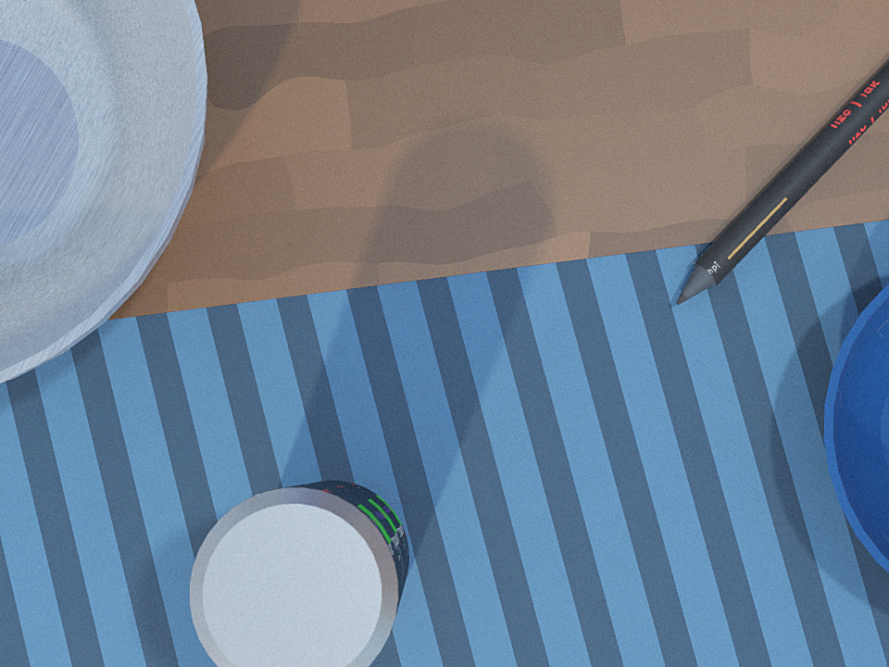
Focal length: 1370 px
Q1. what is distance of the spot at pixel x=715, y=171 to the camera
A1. roughly 0.489 m

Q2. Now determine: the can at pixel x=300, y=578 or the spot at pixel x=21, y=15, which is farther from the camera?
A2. the spot at pixel x=21, y=15

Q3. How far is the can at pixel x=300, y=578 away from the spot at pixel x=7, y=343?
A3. roughly 0.163 m

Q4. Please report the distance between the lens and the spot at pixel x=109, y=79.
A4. roughly 0.481 m

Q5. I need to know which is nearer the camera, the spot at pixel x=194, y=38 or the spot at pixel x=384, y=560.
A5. the spot at pixel x=384, y=560

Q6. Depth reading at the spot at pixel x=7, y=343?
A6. roughly 0.450 m

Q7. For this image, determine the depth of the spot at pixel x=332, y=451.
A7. roughly 0.480 m

